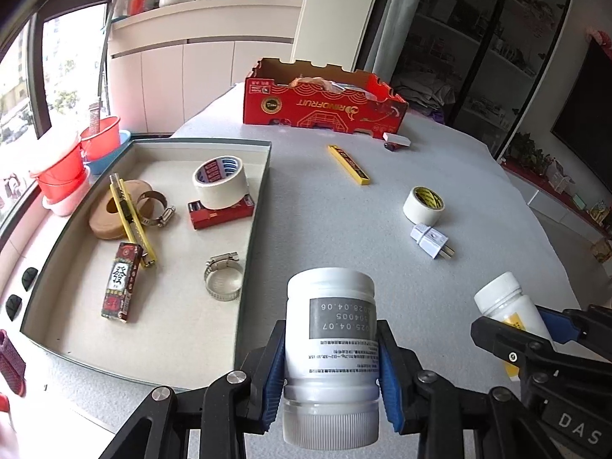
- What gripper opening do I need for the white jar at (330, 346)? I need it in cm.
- I'd estimate 3.6 centimetres.
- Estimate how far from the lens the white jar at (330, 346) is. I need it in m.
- It's about 0.088 metres away.
